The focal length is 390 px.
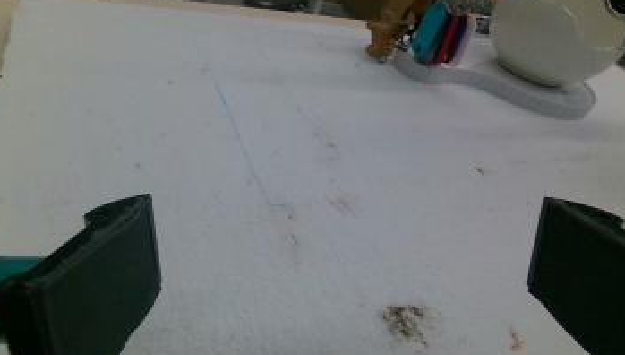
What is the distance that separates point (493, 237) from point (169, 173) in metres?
0.193

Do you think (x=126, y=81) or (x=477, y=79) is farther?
(x=477, y=79)

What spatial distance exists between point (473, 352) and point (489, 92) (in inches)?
12.12

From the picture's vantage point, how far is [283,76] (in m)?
0.322

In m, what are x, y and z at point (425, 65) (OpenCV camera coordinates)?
(0.109, -0.109, 0.383)

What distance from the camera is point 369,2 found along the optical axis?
2.281 metres

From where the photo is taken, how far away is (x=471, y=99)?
38.5cm

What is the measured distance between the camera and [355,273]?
190mm

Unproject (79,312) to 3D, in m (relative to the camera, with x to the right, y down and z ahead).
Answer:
(-0.036, 0.021, 0.058)

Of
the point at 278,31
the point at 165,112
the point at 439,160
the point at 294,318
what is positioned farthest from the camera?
the point at 278,31

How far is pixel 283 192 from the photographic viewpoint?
0.719 feet

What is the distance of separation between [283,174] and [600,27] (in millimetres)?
417

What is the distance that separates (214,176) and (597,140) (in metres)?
0.381

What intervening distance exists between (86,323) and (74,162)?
16.3 cm

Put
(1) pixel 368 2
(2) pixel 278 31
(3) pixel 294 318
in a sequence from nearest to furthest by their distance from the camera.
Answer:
(3) pixel 294 318 < (2) pixel 278 31 < (1) pixel 368 2

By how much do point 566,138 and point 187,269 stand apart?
0.368 meters

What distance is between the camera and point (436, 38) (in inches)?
14.17

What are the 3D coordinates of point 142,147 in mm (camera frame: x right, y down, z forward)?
(-96, -17, 217)

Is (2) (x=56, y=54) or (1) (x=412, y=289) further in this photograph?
(2) (x=56, y=54)

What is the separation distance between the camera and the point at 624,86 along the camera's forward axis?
22.06 inches

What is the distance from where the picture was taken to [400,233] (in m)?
0.218

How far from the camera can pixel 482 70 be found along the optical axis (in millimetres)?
412

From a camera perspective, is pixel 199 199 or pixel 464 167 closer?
pixel 199 199
